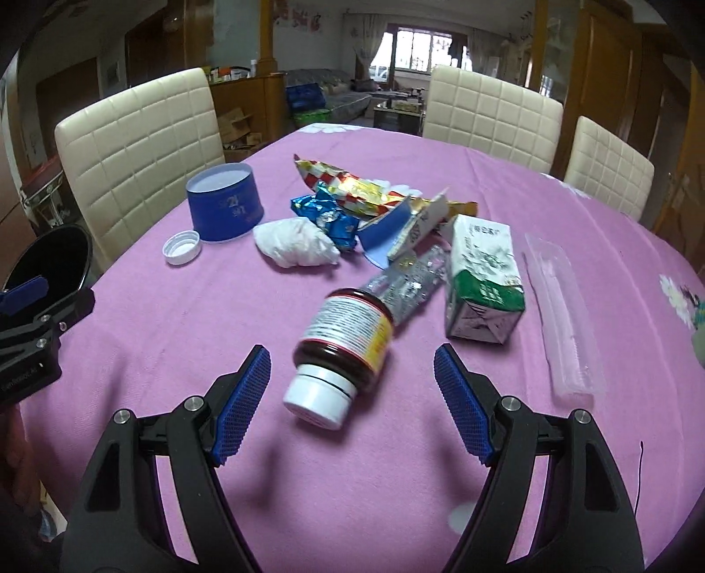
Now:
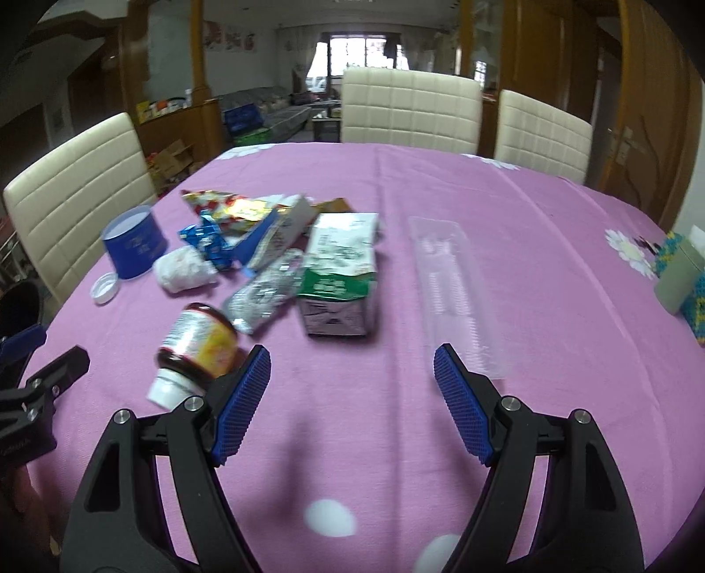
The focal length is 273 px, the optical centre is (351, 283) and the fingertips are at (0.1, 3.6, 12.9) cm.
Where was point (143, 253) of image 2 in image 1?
[239, 215]
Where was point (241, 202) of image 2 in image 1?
[352, 181]
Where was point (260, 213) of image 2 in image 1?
[378, 197]
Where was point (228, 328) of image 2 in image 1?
[390, 323]
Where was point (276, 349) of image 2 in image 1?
[418, 347]
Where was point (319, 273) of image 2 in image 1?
[476, 277]
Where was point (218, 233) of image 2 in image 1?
[341, 210]
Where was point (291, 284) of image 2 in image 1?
[432, 281]
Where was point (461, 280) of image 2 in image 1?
[565, 303]
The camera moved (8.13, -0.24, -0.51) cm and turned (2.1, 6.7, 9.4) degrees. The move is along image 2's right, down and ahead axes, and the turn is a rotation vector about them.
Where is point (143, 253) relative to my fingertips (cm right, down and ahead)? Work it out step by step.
In image 1: (239, 215)
Lens distortion: too large to triangulate
Estimated depth ~ 22.6 cm
Right of the camera ~ -22.1 cm
Down from the camera ~ -3.2 cm
From the fingertips = (right, down, depth) - fingertips = (-22.1, -3.2, 22.6) - (0.1, 3.6, 12.9) = (-22.2, -6.8, 9.7) cm
Is that point where the fingertips would close? no
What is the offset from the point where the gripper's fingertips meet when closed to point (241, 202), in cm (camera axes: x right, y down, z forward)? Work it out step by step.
In image 1: (352, 181)
Lens distortion: too large to triangulate
Estimated depth ~ 29.1 cm
Right of the camera ~ -12.9 cm
Down from the camera ~ -9.4 cm
From the fingertips = (right, down, depth) - fingertips = (-12.9, -9.4, 29.1) - (0.1, 3.6, 12.9) = (-13.0, -13.0, 16.2) cm
Is that point where the fingertips would close? no
